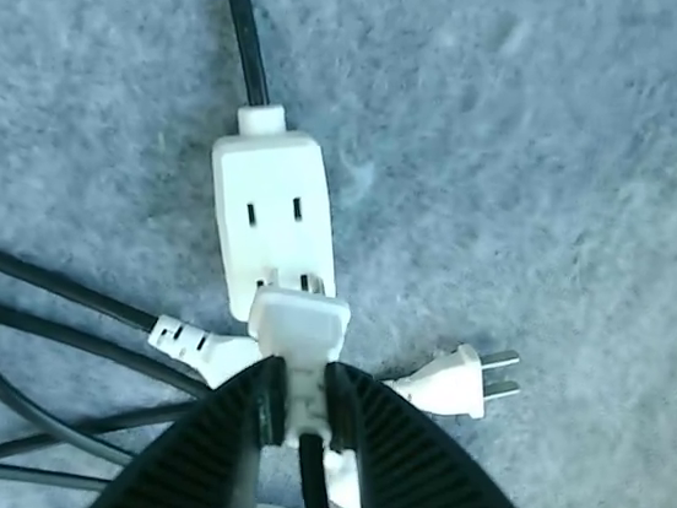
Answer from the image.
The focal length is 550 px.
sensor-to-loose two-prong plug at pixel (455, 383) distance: 175 millimeters
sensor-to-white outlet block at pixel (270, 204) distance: 133 millimeters
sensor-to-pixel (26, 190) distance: 137 millimeters
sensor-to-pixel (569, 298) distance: 181 millimeters
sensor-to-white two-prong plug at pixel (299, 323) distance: 129 millimeters
